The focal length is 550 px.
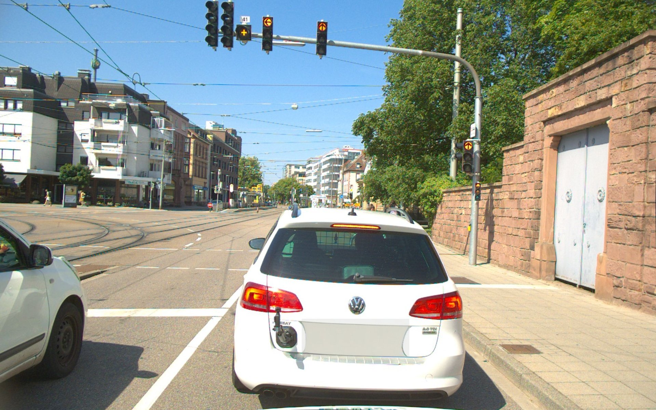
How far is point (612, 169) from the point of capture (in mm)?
8973

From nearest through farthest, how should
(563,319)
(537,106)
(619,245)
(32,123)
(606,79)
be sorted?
(563,319)
(619,245)
(606,79)
(537,106)
(32,123)

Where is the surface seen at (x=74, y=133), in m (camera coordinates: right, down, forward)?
(-32.61, -8.27, 69.63)

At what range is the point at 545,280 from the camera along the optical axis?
11.3 meters

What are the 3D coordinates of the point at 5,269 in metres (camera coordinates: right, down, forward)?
(-2.33, 0.46, 3.91)

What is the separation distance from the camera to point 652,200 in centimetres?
793

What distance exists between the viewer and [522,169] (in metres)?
13.0

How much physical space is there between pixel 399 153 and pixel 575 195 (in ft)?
59.2

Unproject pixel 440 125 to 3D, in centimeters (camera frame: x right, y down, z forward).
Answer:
(511, -346, 2621)

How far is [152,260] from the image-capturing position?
13.4 metres

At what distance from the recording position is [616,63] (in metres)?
8.97

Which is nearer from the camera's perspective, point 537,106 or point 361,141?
point 537,106

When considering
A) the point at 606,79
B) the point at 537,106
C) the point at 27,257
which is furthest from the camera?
the point at 537,106

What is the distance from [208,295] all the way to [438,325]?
5.77 meters

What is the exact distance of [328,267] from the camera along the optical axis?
370 cm

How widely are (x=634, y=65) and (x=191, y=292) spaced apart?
25.3ft

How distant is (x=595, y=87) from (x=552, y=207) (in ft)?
9.22

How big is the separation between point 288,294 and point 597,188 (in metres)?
8.18

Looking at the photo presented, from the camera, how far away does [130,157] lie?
6989cm

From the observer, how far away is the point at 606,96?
9208 millimetres

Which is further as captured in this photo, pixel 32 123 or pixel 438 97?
pixel 32 123

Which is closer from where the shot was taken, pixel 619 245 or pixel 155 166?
pixel 619 245

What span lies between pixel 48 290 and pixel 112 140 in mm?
70848
